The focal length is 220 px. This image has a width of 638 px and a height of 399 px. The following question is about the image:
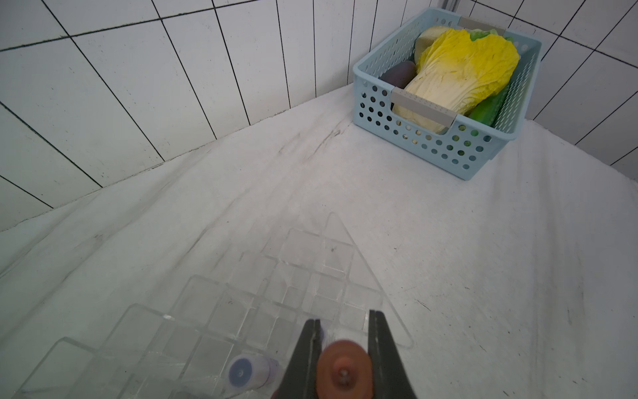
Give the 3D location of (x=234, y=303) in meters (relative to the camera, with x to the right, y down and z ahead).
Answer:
(-0.089, 0.089, 0.208)

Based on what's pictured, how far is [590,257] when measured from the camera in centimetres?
25.5

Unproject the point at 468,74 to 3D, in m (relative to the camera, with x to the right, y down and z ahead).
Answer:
(0.185, -0.158, 0.300)

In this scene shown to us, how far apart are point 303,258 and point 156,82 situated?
0.838 ft

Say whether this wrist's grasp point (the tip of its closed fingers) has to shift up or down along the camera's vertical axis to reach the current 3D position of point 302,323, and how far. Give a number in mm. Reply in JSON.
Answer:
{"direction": "down", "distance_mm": 53}

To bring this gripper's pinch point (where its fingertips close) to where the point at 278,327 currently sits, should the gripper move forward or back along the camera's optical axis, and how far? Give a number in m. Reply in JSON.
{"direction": "forward", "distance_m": 0.104}

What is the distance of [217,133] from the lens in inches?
13.52

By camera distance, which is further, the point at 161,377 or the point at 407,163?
the point at 407,163

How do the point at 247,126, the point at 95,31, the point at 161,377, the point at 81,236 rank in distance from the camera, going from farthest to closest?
the point at 247,126, the point at 81,236, the point at 95,31, the point at 161,377

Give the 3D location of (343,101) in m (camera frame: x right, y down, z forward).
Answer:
(0.023, -0.159, 0.383)

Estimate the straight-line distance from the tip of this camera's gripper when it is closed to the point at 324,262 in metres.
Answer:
0.14

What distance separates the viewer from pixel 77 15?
19.6 cm

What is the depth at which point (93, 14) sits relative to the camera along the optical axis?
0.20 metres

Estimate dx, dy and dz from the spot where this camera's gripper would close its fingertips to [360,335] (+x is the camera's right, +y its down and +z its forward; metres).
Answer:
(0.027, 0.062, 0.105)

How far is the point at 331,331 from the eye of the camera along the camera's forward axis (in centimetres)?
20.0

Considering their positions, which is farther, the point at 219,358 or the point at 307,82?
the point at 307,82

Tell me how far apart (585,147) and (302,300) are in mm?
564

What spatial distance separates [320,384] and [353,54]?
45.8cm

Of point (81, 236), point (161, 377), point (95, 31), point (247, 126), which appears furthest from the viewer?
point (247, 126)

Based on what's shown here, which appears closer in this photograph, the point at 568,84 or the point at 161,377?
the point at 161,377

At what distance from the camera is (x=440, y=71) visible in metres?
0.30

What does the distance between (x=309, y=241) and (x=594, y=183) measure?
410mm

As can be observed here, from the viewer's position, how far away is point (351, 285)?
0.22 metres

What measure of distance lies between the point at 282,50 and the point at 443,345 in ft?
1.28

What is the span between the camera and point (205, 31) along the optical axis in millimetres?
257

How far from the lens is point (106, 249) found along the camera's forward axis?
0.23 m

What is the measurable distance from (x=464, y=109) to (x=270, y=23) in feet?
0.94
